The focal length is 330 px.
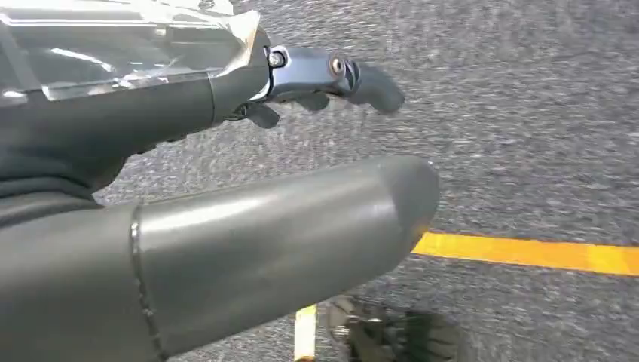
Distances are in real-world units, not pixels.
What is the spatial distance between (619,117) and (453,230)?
1.021ft

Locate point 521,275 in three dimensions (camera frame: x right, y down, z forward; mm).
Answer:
(332, 151, 532)

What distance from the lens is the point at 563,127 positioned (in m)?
0.536

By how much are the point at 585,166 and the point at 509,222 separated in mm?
144

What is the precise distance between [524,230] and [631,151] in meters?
0.195

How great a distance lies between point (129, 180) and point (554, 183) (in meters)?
0.895

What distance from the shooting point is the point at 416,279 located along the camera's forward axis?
580 millimetres

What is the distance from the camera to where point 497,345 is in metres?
0.532

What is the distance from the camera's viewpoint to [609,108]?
0.520 m

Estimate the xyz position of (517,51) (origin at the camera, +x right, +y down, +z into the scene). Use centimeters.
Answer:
(34.9, -23.1, 56.9)

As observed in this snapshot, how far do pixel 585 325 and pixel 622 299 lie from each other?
0.065m

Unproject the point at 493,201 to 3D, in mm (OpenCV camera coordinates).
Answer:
(298, 32, 557)

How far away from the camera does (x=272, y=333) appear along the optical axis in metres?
0.651

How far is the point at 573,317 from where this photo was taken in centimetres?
50.5

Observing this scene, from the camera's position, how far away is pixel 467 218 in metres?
0.566

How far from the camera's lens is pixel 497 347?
53.1 cm

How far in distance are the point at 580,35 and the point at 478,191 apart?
1.012 ft

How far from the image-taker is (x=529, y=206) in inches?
21.23
